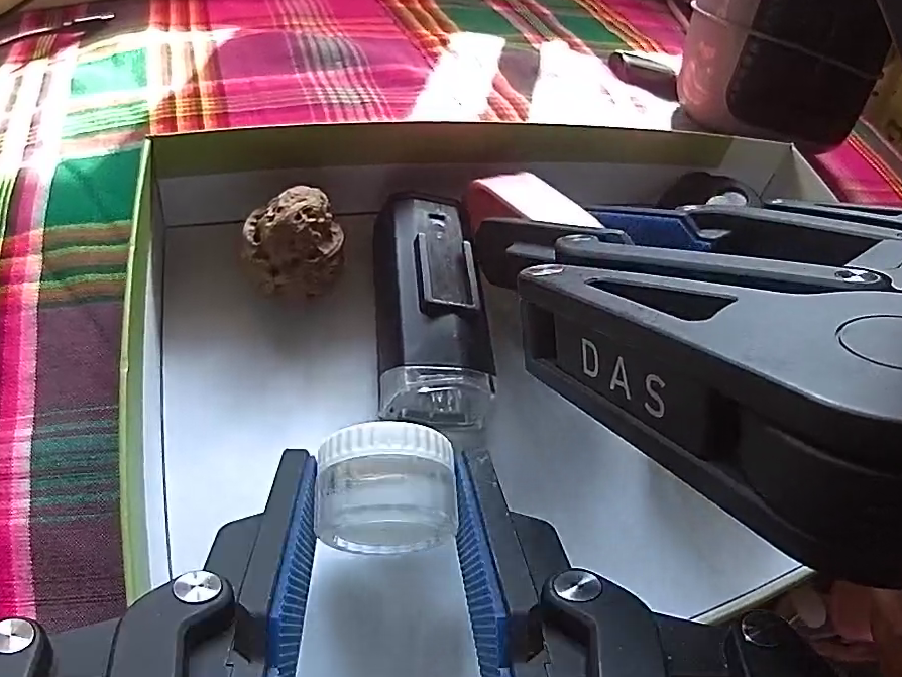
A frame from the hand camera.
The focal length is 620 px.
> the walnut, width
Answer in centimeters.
2.6
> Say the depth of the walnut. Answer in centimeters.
15.1
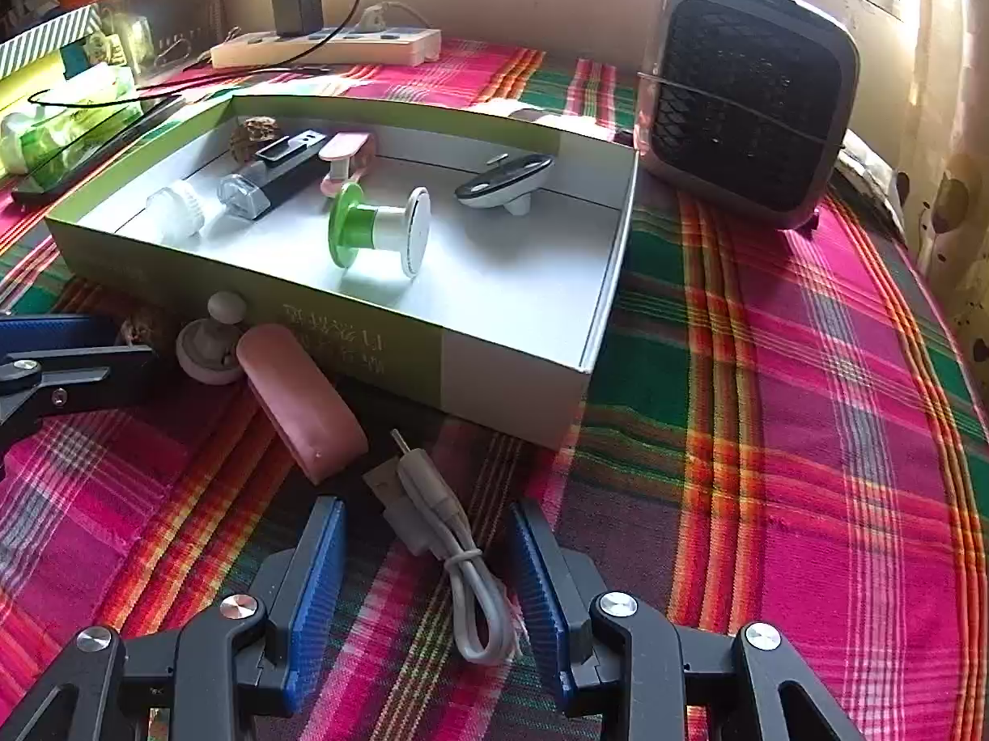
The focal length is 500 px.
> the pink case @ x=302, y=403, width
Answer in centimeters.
1.8
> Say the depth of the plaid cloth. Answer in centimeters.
13.7
